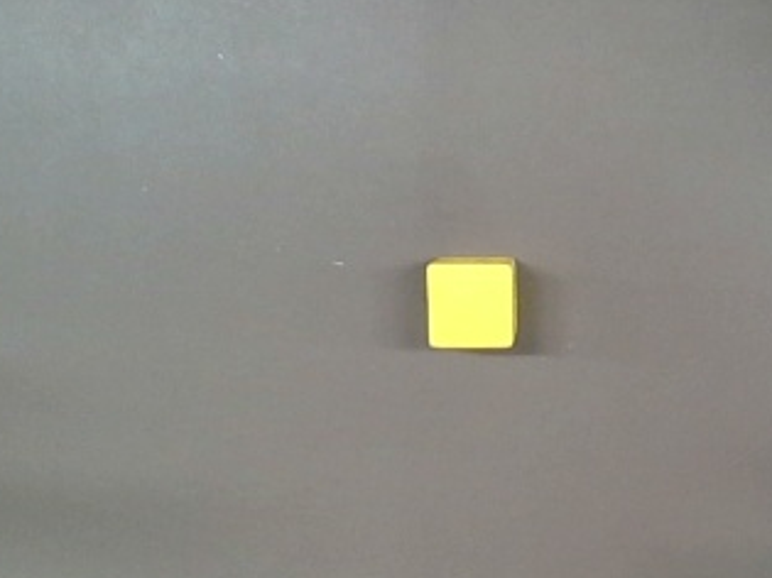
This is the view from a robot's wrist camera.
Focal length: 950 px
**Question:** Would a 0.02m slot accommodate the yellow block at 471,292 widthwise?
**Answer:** no

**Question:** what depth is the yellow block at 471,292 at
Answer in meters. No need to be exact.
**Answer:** About 0.55m.

